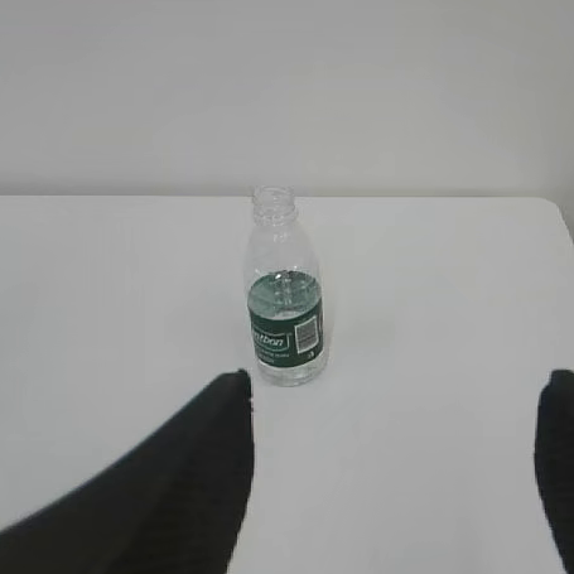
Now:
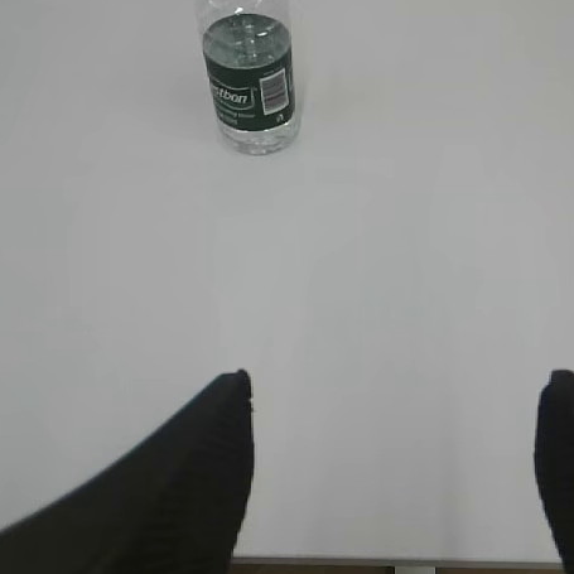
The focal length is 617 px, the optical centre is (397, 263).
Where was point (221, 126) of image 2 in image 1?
[260, 365]
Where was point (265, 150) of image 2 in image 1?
[297, 382]
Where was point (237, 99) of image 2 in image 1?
[275, 342]
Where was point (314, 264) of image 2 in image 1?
[340, 495]
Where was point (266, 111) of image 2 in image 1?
[299, 350]
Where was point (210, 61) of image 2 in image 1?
[253, 314]
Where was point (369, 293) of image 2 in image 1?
[392, 525]
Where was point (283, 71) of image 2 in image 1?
[314, 317]
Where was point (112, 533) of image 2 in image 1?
on the gripper
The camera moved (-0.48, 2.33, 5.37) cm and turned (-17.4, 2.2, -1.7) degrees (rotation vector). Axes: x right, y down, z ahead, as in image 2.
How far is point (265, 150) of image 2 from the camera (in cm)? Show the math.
In image 1: (297, 382)
Lens distortion: small
Without the rotation = (297, 382) rotated by (17.4, -2.2, 1.7) degrees = (273, 190)
Shift in y = 190 - 150 = 40 px
Pixels from centre = 190 - 263 = -73 px
Depth = (focal length * move down - pixels from centre * move ahead) / shift = (617 * 2.33 - (-73) * 5.37) / 40 = (1437.61 - (-392.01)) / 40 = 1829.62 / 40 = 45.7 cm
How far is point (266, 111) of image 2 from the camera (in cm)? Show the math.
In image 1: (299, 350)
Lens distortion: small
Without the rotation = (299, 350) rotated by (17.4, -2.2, 1.7) degrees = (274, 158)
Shift in y = 158 - 111 = 47 px
Pixels from centre = 158 - 263 = -105 px
Depth = (focal length * move down - pixels from centre * move ahead) / shift = (617 * 2.33 - (-105) * 5.37) / 47 = (1437.61 - (-563.85)) / 47 = 2001.46 / 47 = 42.6 cm
